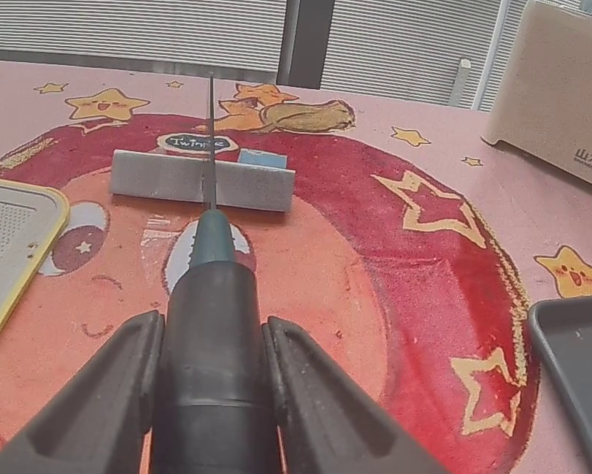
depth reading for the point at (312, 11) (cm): 62.5
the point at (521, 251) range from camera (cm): 26.2
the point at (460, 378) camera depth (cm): 17.8
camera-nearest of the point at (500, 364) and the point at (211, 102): point at (500, 364)
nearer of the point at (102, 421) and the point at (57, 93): point at (102, 421)
